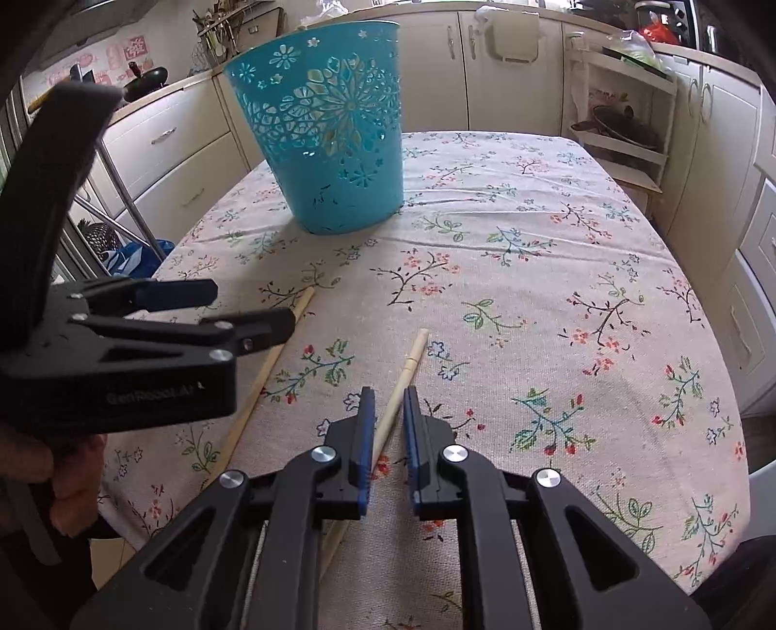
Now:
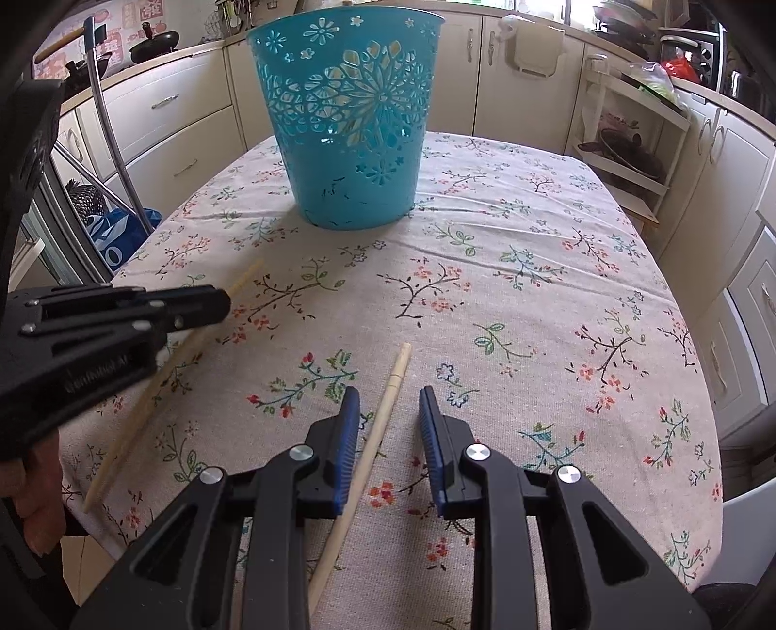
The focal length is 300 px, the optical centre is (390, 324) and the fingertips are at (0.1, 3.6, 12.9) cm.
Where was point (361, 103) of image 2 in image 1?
[333, 115]
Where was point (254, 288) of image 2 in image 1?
[260, 294]
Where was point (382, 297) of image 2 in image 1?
[375, 288]
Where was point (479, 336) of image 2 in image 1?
[469, 313]
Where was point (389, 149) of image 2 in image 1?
[367, 153]
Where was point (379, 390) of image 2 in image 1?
[374, 372]
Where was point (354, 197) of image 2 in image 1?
[342, 202]
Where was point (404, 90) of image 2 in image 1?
[372, 97]
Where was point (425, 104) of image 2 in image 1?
[396, 106]
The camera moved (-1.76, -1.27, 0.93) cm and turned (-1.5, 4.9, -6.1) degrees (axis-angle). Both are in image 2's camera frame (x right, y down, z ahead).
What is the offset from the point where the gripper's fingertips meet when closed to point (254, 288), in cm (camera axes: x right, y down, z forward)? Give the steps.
In image 1: (260, 294)
Lens distortion: small
Corrected for the turn = (260, 294) rotated by (1.5, -4.9, 6.1) degrees = (232, 269)
Shift in x = 232 - 254 = -22 px
Pixels from centre = 232 - 390 = -158 px
Depth = (focal length * move right - pixels from centre * move ahead) / shift = (300 * (-1.76) - (-158) * 0.93) / (-22) = (-528 - (-146.94)) / (-22) = -381.06 / (-22) = 17.3 cm
Right of the camera: about -8.5 cm
Down from the camera: about -2.3 cm
From the fingertips = (right, down, depth) - fingertips = (-8.5, -2.3, 17.3) - (0.1, 3.6, 12.9) = (-8.6, -5.9, 4.4) cm
If I closed now, would that point be between the fingertips? no
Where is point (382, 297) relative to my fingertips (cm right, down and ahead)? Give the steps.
In image 1: (375, 288)
Lens distortion: small
Corrected for the turn = (375, 288) rotated by (1.5, -4.9, 6.1) degrees = (353, 277)
Shift in x = 353 - 382 = -29 px
Pixels from centre = 353 - 390 = -37 px
Depth = (focal length * move right - pixels from centre * move ahead) / shift = (300 * (-1.76) - (-37) * 0.93) / (-29) = (-528 - (-34.41)) / (-29) = -493.59 / (-29) = 17.0 cm
Right of the camera = (x - centre x) * depth / focal length = (382 - 390) * 17.0 / 300 = -0.5 cm
Down from the camera = (y - centre y) * depth / focal length = (297 - 324) * 17.0 / 300 = -1.5 cm
From the fingertips = (right, down, depth) - fingertips = (-0.5, -1.5, 17.0) - (0.1, 3.6, 12.9) = (-0.6, -5.1, 4.1) cm
If I closed now, would that point be between the fingertips? no
